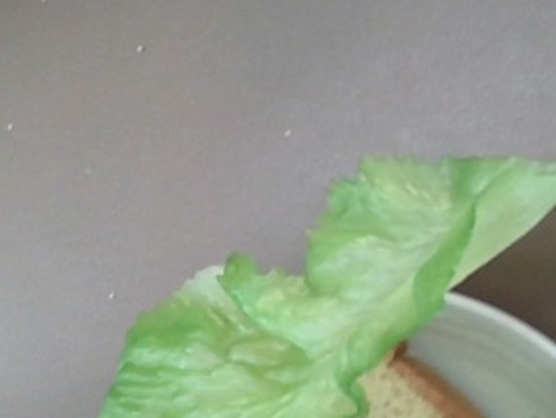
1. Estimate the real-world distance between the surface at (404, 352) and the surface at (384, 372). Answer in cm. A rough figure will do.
1 cm
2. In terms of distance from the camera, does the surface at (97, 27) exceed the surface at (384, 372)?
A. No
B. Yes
B. Yes
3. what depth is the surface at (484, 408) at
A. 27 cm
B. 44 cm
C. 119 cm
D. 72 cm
A. 27 cm
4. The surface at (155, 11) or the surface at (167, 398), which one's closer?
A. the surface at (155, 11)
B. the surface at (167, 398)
B. the surface at (167, 398)
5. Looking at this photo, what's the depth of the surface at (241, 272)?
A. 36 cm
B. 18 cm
B. 18 cm
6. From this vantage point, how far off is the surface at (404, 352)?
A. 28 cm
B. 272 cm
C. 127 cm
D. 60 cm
A. 28 cm
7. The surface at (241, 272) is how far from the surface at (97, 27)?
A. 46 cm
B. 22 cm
B. 22 cm
